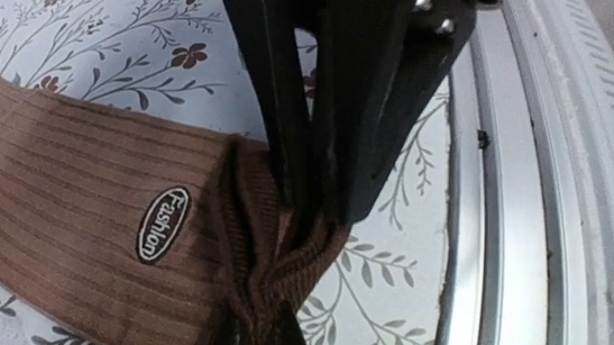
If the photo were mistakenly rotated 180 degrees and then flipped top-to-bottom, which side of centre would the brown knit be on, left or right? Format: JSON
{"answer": "right"}

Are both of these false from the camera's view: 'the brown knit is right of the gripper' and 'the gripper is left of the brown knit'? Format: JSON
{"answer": "yes"}

